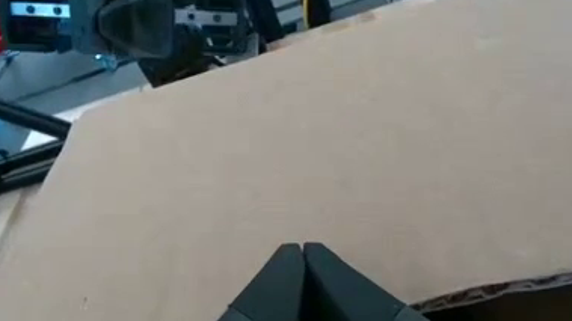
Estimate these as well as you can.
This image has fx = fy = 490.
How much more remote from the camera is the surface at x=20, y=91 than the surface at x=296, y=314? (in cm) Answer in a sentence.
The extra depth of the surface at x=20, y=91 over the surface at x=296, y=314 is 288.0 centimeters.

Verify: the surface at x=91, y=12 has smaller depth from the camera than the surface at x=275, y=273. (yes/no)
no

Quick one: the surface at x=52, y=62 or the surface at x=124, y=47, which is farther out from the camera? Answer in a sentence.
Between the surface at x=124, y=47 and the surface at x=52, y=62, the object deeper in the scene is the surface at x=52, y=62.

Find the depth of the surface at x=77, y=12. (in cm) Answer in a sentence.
The depth at the surface at x=77, y=12 is 32.9 centimeters.

